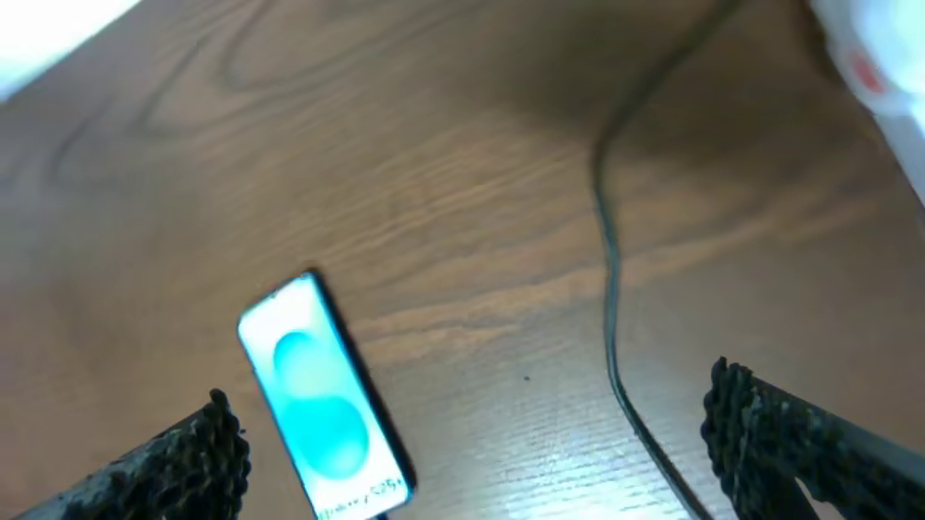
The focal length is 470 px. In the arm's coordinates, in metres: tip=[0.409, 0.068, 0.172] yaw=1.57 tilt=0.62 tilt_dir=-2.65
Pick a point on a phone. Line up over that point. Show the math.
Phone: pixel (325, 405)
Where the gripper would land: (562, 352)
Offset right in the picture ≈ -0.151 m
Offset up in the picture ≈ -0.038 m
Picture right, in the arm's axes = (cos(yaw), sin(yaw)) = (cos(1.57), sin(1.57)) = (0.001, 1.000)
Picture up, in the arm's axes = (-sin(yaw), cos(yaw)) = (-1.000, 0.001)
Move = offset right * picture right + offset up * picture up = -0.151 * (0.001, 1.000) + (-0.038) * (-1.000, 0.001) = (0.038, -0.151) m
New position = tip + move = (0.409, 0.068) + (0.038, -0.151) = (0.447, -0.083) m
Length of the move = sqrt(0.038^2 + (-0.151)^2) = 0.156 m
Lined up to begin with (within 0.02 m)? 0.156 >= 0.02, so no
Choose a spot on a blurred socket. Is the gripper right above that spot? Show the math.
Blurred socket: pixel (867, 52)
Where the gripper would land: (562, 352)
Offset right in the picture ≈ 0.128 m
Offset up in the picture ≈ 0.125 m
Picture right, in the arm's axes = (cos(yaw), sin(yaw)) = (cos(1.57), sin(1.57)) = (0.001, 1.000)
Picture up, in the arm's axes = (-sin(yaw), cos(yaw)) = (-1.000, 0.001)
Move = offset right * picture right + offset up * picture up = 0.128 * (0.001, 1.000) + 0.125 * (-1.000, 0.001) = (-0.125, 0.128) m
New position = tip + move = (0.409, 0.068) + (-0.125, 0.128) = (0.284, 0.196) m
Length of the move = sqrt((-0.125)^2 + 0.128^2) = 0.179 m
Lined up (within 0.02 m)? 0.179 >= 0.02, so no
